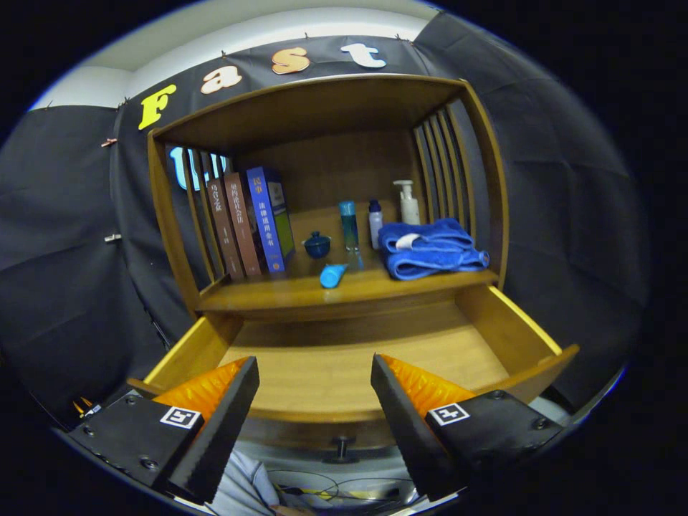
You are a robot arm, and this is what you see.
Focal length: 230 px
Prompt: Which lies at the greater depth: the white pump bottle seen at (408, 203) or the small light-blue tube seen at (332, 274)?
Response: the white pump bottle

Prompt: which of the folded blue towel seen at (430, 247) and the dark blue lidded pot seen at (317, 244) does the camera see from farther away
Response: the dark blue lidded pot

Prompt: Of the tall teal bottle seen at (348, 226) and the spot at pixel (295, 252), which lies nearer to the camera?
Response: the tall teal bottle seen at (348, 226)

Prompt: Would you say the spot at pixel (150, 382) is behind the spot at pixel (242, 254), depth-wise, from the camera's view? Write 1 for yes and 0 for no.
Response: 0

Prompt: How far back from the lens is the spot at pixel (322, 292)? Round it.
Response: about 38 centimetres

